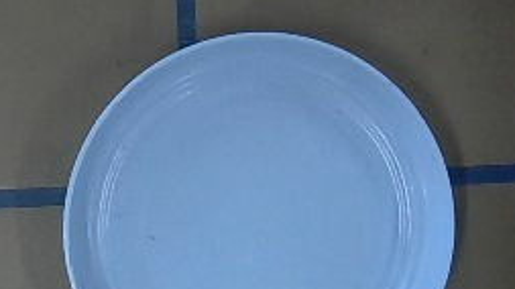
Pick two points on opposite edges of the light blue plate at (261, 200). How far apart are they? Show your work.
Real size ≈ 20.0 cm
Opposite edges: (66, 227), (452, 227)
Size in the image = 452 − 66 = 386 px
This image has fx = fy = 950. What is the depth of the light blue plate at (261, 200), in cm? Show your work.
Depth = focal length × real size / size in the image = 950 × 20.0 / 386 = 49.2 cm
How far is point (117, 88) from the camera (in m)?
0.498
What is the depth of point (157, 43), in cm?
49.7
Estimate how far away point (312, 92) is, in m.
0.489
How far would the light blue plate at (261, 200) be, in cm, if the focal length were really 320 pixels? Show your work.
Depth = focal length × real size / size in the image = 320 × 20.0 / 386 = 16.6 cm
